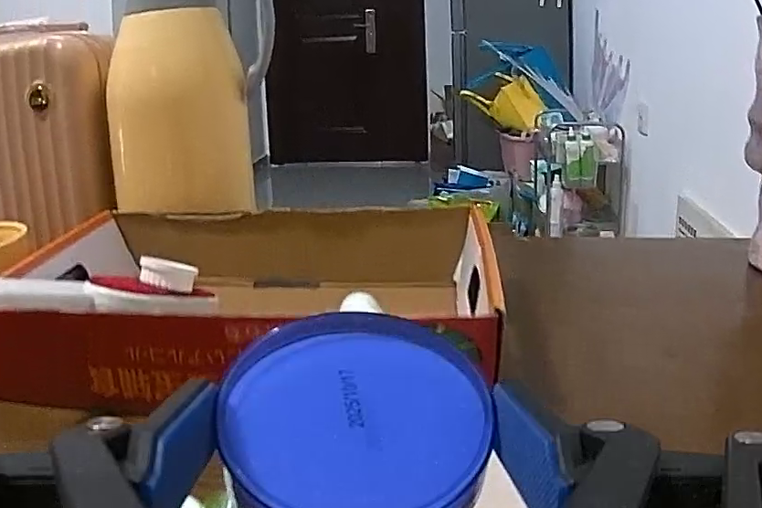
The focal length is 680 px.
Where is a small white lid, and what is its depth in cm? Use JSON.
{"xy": [158, 273], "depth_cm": 44.2}
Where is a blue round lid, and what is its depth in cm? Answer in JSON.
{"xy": [355, 426], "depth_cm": 13.7}
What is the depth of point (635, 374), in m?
0.414
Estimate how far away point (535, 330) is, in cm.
49.0
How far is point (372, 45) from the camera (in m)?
4.676
